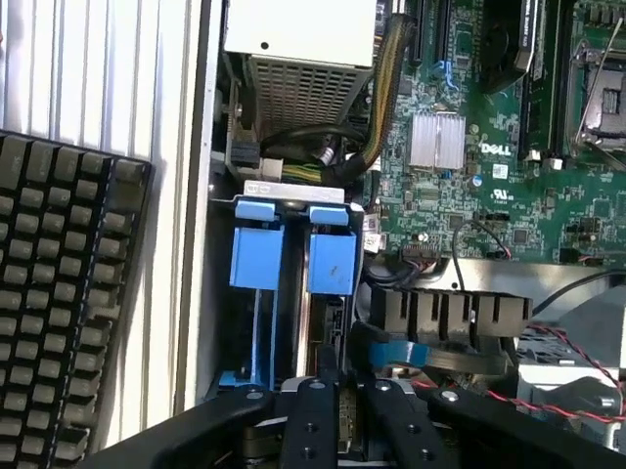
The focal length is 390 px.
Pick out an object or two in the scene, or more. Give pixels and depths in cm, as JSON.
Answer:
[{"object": "blue-framed disk", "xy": [331, 264], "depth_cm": 17.3}]

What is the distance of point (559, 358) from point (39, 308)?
0.379 m

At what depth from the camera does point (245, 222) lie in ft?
0.590

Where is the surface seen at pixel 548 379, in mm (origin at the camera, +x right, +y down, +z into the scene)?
(152, 91, 246)

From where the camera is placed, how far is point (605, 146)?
326 millimetres

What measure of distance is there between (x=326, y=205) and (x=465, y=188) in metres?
0.192

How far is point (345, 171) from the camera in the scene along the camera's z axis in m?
0.243

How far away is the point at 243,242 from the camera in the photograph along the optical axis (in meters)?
0.169

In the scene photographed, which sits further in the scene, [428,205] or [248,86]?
[428,205]

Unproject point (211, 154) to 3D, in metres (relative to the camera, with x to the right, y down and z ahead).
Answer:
(-0.045, -0.038, 0.172)

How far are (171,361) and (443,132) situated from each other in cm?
29.3

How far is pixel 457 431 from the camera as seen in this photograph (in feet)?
0.317

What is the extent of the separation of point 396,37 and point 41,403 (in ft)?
1.166

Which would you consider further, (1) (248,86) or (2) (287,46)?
(1) (248,86)

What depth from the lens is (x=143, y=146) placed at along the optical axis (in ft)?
1.051

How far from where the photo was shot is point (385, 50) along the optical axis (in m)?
0.230

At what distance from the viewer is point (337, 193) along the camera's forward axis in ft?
0.567

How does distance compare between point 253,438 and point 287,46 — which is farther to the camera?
point 287,46
